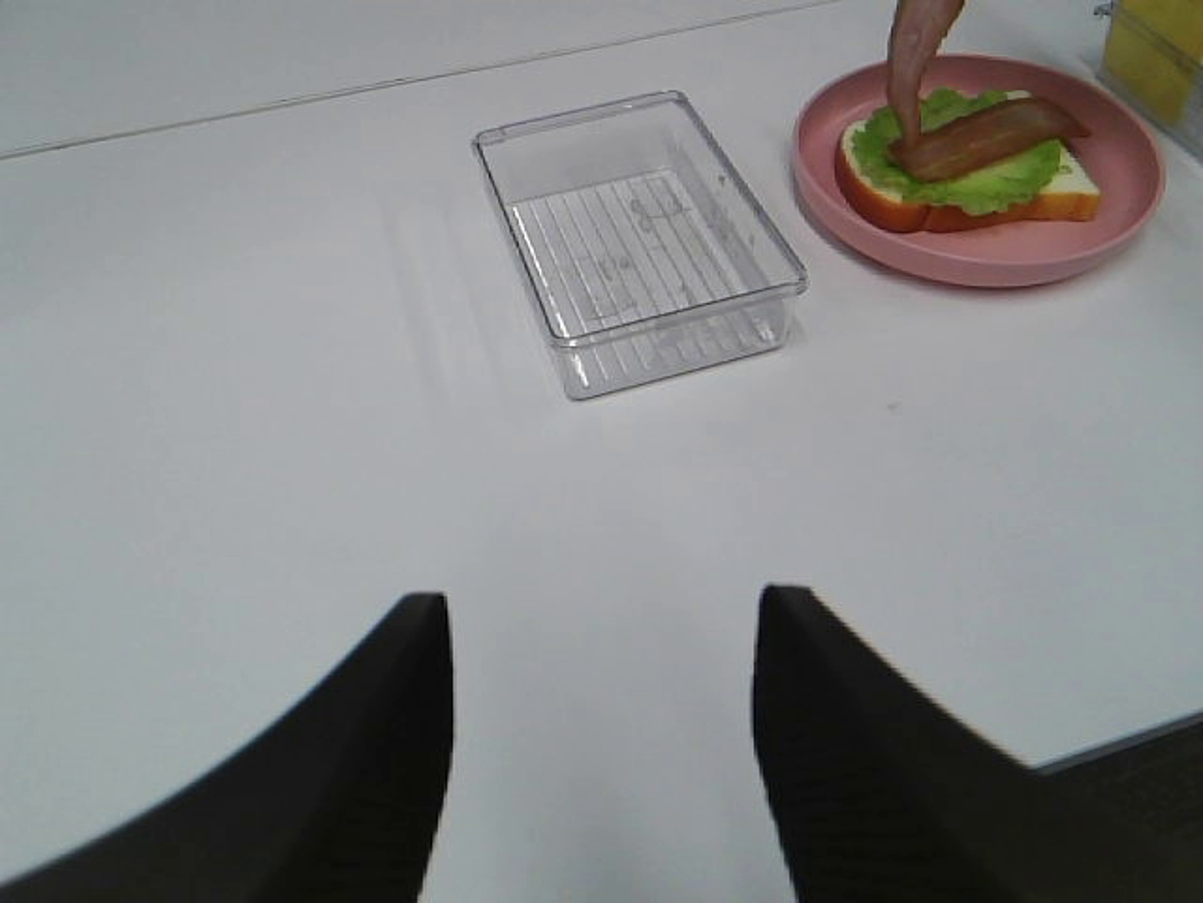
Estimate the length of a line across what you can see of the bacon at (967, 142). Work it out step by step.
True span ≈ 10.8 cm
Endpoints: (898, 164), (1067, 111)
Apparent span = √((1067 − 898)² + (164 − 111)²) = 177 px
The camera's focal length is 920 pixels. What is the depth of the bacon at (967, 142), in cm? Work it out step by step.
Distance from the camera = focal length × true span / apparent span = 920 × 10.8 / 177 = 56.1 cm
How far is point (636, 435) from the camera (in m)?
0.46
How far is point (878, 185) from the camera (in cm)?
54.2
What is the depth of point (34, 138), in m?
0.66
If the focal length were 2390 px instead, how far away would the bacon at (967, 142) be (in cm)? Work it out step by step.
Distance from the camera = focal length × true span / apparent span = 2390 × 10.8 / 177 = 145.8 cm
